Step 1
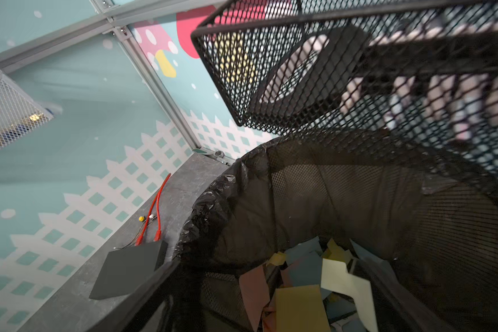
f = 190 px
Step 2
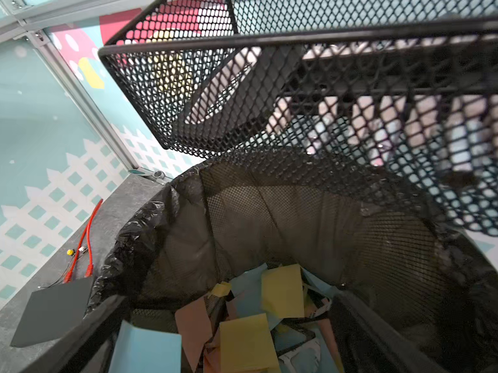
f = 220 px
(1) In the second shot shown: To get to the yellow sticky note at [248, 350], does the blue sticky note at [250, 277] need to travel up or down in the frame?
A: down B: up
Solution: A
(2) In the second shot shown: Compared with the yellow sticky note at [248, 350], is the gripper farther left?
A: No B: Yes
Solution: B
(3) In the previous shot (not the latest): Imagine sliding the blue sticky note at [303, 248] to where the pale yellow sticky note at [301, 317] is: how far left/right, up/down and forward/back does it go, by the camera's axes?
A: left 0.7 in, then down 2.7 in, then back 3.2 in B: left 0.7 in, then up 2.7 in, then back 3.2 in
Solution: A
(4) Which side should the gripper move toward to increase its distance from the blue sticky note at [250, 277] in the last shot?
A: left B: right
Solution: A
